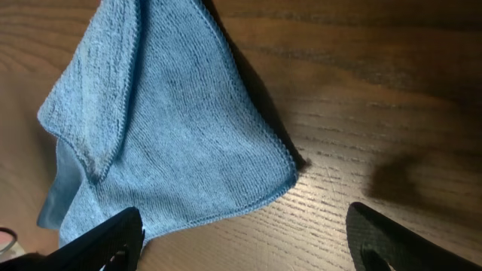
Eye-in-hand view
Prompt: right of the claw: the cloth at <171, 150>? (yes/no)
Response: No

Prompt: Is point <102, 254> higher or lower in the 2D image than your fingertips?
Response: Lower

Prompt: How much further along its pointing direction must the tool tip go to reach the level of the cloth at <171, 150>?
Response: 69 millimetres

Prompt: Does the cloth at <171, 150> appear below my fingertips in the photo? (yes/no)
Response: No

